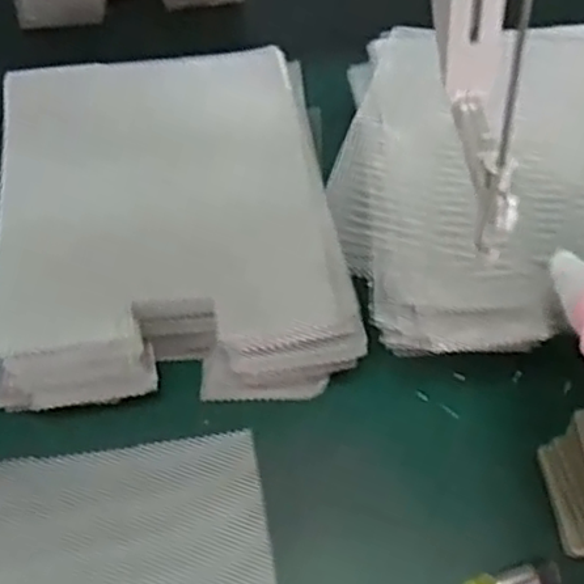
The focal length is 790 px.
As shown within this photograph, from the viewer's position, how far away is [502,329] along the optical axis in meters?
0.576

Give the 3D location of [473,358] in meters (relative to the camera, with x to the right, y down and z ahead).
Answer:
(0.146, 0.056, 0.640)

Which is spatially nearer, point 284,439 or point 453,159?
point 284,439

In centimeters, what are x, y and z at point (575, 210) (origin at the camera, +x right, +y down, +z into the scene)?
(21.4, -5.8, 61.8)

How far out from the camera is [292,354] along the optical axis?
595 mm

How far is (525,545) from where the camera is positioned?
0.528 meters

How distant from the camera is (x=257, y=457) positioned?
0.569 m

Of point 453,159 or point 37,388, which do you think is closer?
point 37,388

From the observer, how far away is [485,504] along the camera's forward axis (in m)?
0.550

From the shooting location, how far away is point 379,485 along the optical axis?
0.552 m

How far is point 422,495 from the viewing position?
551mm

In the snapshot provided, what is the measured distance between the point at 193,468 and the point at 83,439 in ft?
0.294

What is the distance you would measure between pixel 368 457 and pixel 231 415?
0.110 meters

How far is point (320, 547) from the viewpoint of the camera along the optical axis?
0.517 meters

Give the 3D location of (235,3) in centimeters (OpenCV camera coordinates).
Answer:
(-6.6, -32.3, 97.7)

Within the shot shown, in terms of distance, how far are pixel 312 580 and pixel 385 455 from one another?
112 millimetres

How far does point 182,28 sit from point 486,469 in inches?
26.04

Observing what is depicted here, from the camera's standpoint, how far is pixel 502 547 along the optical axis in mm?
526

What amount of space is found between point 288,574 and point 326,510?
0.176 ft

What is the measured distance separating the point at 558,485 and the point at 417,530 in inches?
4.09
